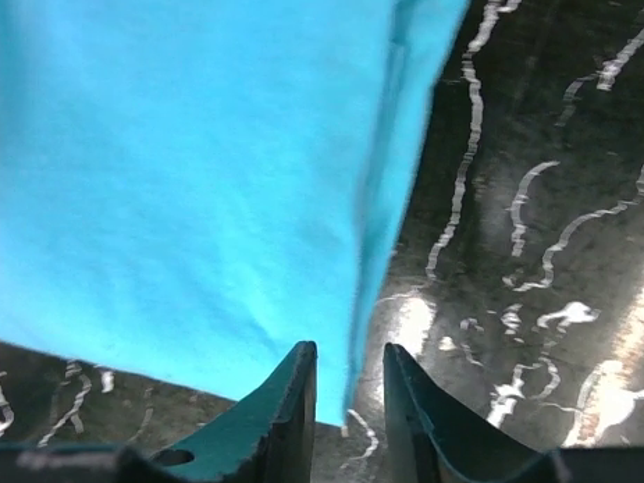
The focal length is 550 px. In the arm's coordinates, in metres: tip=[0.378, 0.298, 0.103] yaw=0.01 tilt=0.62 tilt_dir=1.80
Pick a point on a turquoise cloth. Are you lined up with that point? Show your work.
Turquoise cloth: pixel (177, 128)
Going straight down, the gripper lands at: (379, 281)
Gap right in the picture ≈ -0.073 m
Gap up in the picture ≈ 0.062 m
Picture right, in the arm's axes = (cos(yaw), sin(yaw)) = (cos(0.01), sin(0.01)) = (1.000, 0.010)
Picture up, in the arm's axes = (-sin(yaw), cos(yaw)) = (-0.010, 1.000)
Move = gap right × picture right + gap up × picture up = -0.073 × (1.000, 0.010) + 0.062 × (-0.010, 1.000) = (-0.074, 0.061) m
Target = tip + move = (0.378, 0.298) + (-0.074, 0.061) = (0.304, 0.359) m
Length of the move = √((-0.074)² + 0.061²) = 0.096 m
Lined up (within 0.02 m)? 0.096 ≥ 0.02, so no
